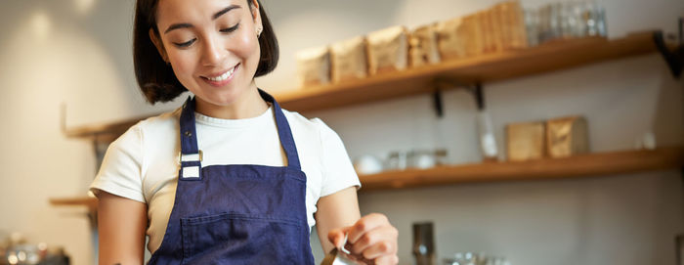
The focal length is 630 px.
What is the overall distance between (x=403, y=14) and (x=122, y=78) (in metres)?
2.25

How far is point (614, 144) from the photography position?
8.39 ft

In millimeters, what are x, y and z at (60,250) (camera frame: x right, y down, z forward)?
(-1985, 833, 4461)

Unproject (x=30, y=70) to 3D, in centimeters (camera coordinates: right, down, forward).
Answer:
(-247, -49, 502)

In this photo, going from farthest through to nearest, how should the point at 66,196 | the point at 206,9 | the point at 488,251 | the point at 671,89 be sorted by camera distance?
the point at 66,196
the point at 488,251
the point at 671,89
the point at 206,9

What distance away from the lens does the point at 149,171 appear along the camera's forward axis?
106 centimetres

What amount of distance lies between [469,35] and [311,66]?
850mm

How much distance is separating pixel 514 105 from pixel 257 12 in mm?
1922

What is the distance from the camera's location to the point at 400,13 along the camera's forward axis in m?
3.19

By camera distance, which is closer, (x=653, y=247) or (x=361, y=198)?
(x=653, y=247)

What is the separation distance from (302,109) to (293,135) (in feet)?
7.52

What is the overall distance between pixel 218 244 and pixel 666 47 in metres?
1.94

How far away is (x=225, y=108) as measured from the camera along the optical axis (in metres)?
1.14

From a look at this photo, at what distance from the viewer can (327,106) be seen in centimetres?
338

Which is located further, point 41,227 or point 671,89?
point 41,227

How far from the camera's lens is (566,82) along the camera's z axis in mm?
2676

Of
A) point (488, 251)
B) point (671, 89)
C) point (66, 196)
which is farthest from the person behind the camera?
point (66, 196)

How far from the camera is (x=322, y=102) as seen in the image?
326 centimetres

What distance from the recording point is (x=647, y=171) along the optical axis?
2492 millimetres

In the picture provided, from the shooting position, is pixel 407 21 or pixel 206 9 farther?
pixel 407 21

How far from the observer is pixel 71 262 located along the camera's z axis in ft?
14.8

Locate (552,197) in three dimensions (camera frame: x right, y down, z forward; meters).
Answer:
(0.91, 0.28, 2.73)

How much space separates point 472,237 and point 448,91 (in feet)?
2.26
